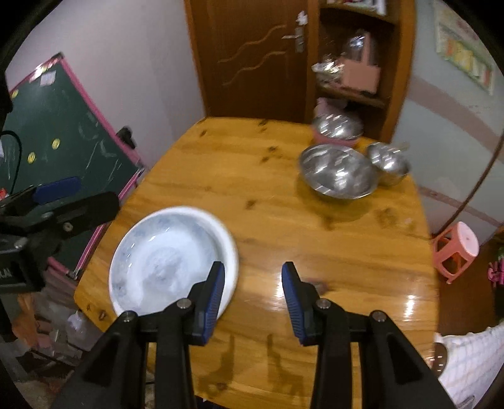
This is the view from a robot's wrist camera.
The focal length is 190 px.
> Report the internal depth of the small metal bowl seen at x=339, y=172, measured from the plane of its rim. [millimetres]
44
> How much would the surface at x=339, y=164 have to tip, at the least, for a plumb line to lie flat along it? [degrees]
47
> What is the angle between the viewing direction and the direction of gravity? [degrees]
40
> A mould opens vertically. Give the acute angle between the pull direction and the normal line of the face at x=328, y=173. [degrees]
27
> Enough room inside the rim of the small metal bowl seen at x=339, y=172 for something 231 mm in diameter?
No
